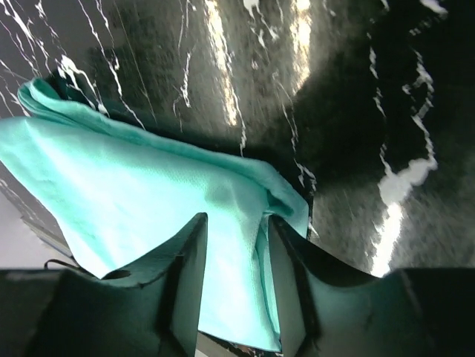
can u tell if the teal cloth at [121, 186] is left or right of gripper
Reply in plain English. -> Should be left.
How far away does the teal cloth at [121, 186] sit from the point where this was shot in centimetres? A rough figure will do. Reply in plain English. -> Estimated at 19 cm.
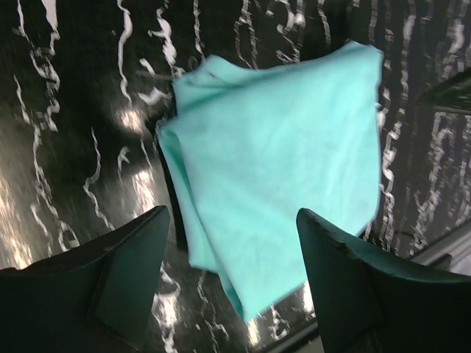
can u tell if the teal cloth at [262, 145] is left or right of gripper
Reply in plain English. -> Should be right.
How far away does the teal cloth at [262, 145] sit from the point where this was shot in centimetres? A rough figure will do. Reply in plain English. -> Estimated at 23 cm.
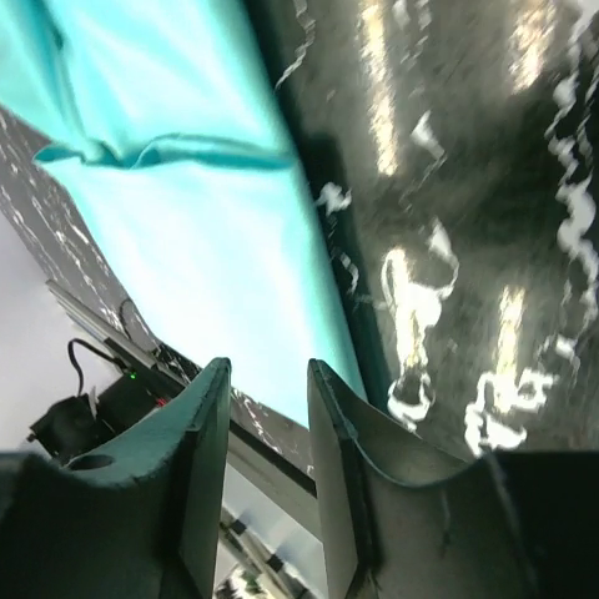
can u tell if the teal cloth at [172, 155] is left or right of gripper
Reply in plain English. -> Should be left.
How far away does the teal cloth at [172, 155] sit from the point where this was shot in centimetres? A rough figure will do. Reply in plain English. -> Estimated at 21 cm.
